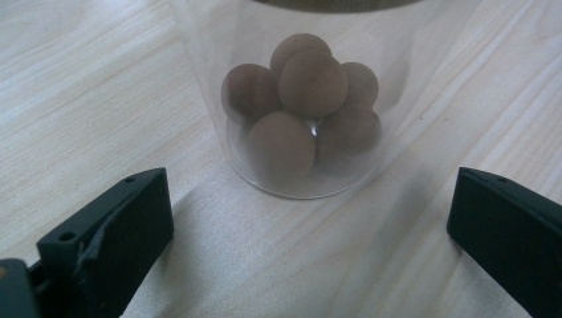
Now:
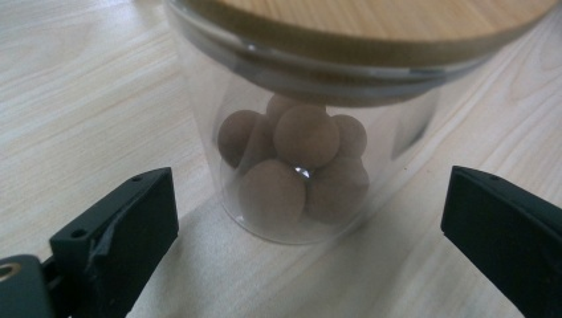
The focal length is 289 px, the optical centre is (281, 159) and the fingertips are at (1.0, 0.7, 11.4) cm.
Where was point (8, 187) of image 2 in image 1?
[20, 159]
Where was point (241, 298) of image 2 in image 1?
[256, 253]
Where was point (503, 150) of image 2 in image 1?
[529, 92]
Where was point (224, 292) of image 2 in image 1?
[237, 249]
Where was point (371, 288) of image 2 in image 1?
[389, 238]
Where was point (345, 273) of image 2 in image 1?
[360, 225]
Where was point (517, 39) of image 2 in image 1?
out of view
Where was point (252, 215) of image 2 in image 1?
[261, 172]
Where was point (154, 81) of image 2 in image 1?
[154, 47]
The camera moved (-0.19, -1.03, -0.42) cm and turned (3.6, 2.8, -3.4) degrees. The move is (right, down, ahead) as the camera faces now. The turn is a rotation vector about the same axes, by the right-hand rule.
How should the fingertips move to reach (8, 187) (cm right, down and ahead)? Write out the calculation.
Match in image 1: (20, 159)
Lens distortion: small
With the camera's turn undone = (20, 159) rotated by (-3.6, -2.8, 3.4) degrees = (-7, 161)
Parallax in y = 161 − 187 = -26 px
Pixels from centre = 161 − 159 = 2 px
Depth = (focal length × move down − pixels from centre × move ahead) / parallax = (289 × (-1.03) − 2 × (-0.42)) / (-26) = (-297.67 − (-0.84)) / (-26) = -296.83 / (-26) = 11.4 cm
Right of the camera = (x − centre x) × depth / focal length = (8 − 281) × 11.4 / 289 = -10.8 cm
Down from the camera = (y − centre y) × depth / focal length = (187 − 159) × 11.4 / 289 = 1.1 cm
From the fingertips = (right, down, depth) − fingertips = (-10.8, 1.1, 11.4) − (1.0, 0.7, 11.4) = (-11.8, 0.4, 0.0) cm
Between the fingers? no
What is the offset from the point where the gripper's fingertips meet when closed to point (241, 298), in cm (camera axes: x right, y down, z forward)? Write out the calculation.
Match in image 1: (256, 253)
Lens distortion: small
With the camera's turn undone = (256, 253) rotated by (-3.6, -2.8, 3.4) degrees = (235, 272)
Parallax in y = 272 − 298 = -26 px
Pixels from centre = 272 − 159 = 113 px
Depth = (focal length × move down − pixels from centre × move ahead) / parallax = (289 × (-1.03) − 113 × (-0.42)) / (-26) = (-297.67 − (-47.46)) / (-26) = -250.21 / (-26) = 9.6 cm
Right of the camera = (x − centre x) × depth / focal length = (241 − 281) × 9.6 / 289 = -1.3 cm
Down from the camera = (y − centre y) × depth / focal length = (298 − 159) × 9.6 / 289 = 4.6 cm
From the fingertips = (right, down, depth) − fingertips = (-1.3, 4.6, 9.6) − (1.0, 0.7, 11.4) = (-2.3, 3.9, -1.8) cm
Between the fingers? no
